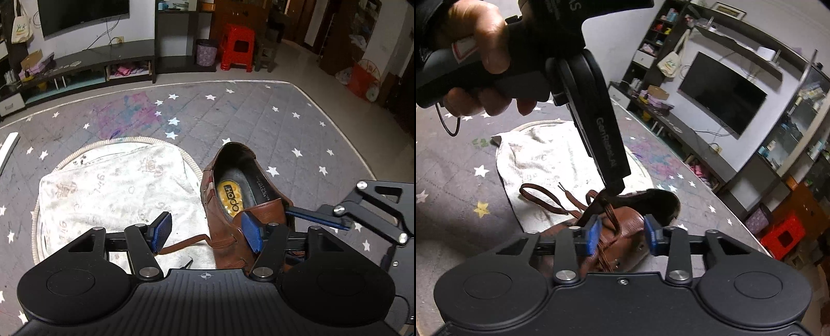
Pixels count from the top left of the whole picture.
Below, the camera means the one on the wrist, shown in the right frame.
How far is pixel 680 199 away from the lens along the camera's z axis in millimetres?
420

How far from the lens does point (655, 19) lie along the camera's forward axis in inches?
78.75

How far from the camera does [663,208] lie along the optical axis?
0.898 feet

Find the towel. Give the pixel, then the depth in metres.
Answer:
(540, 155), 0.333 metres

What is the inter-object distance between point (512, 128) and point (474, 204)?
0.667ft

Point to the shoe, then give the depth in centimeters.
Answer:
(630,232), 17.6 centimeters

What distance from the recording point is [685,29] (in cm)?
195.6

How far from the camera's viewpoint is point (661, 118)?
7.014ft

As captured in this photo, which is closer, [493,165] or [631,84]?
[493,165]

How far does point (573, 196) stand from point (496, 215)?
12.0 cm

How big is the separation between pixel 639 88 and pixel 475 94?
8.519 feet

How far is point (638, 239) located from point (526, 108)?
155mm

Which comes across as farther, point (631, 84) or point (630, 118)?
point (631, 84)

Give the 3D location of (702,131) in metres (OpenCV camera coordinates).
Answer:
(0.998, -0.507, 2.256)

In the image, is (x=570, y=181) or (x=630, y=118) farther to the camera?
(x=630, y=118)

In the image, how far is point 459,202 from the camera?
0.618 ft

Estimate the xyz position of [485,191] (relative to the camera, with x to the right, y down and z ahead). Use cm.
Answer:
(-19.5, 2.9, 22.4)

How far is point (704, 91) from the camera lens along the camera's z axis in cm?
207.5

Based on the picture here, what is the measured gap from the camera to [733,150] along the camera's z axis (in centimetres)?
200.1
